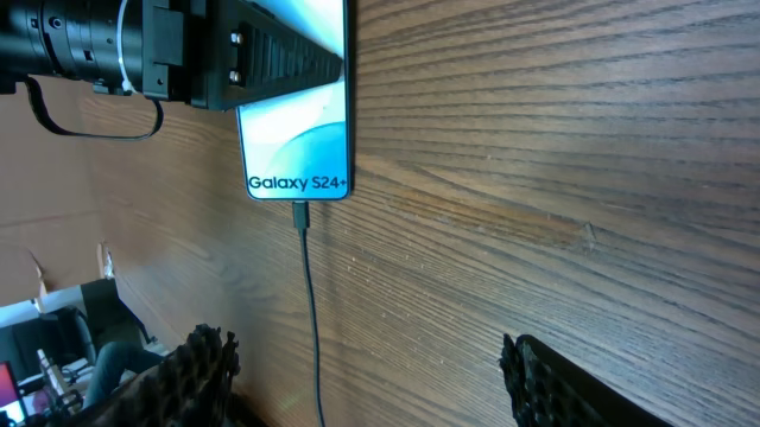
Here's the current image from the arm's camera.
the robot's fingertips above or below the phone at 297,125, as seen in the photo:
Below.
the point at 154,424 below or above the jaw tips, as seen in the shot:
Below.
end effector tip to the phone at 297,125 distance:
19.2 cm.
